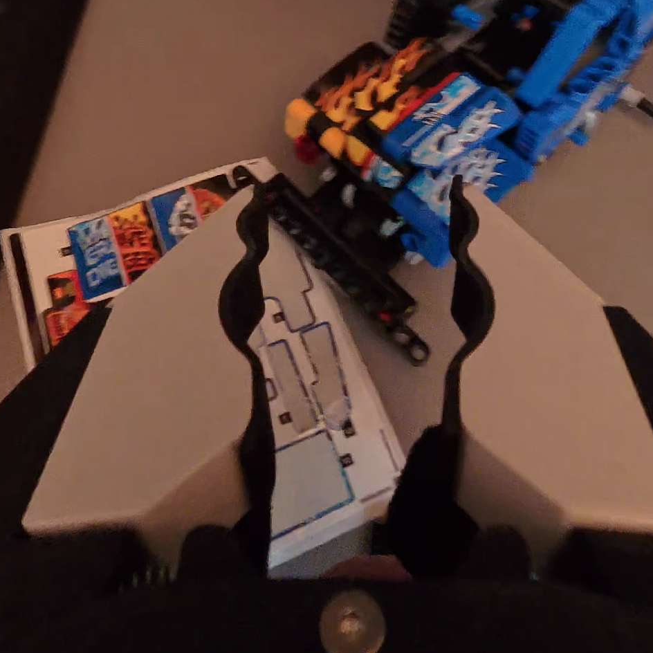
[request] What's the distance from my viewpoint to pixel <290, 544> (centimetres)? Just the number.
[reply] 19
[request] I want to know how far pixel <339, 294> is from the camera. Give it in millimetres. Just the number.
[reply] 211
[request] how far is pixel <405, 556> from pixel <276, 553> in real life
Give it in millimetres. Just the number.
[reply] 40
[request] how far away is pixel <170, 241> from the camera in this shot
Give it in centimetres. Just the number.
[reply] 22
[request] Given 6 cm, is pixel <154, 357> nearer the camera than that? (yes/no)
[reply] No.
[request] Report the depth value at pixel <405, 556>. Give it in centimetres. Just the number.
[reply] 18
